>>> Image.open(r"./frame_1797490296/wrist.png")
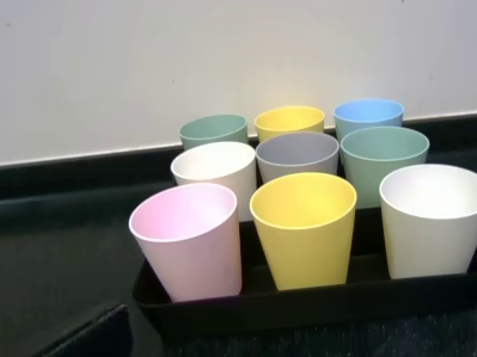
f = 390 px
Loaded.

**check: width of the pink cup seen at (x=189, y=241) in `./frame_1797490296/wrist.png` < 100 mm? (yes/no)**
Yes

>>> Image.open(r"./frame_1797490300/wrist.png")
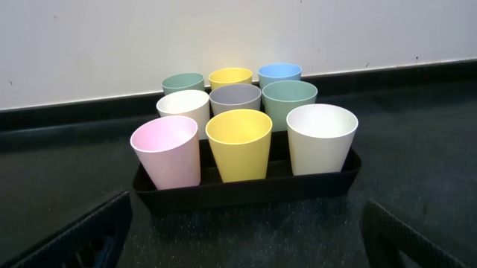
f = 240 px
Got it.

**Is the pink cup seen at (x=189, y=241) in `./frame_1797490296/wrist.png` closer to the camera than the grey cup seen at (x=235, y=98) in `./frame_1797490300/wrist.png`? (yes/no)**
Yes

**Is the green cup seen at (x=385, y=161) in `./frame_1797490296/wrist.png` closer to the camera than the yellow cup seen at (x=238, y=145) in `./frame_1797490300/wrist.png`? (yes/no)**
No

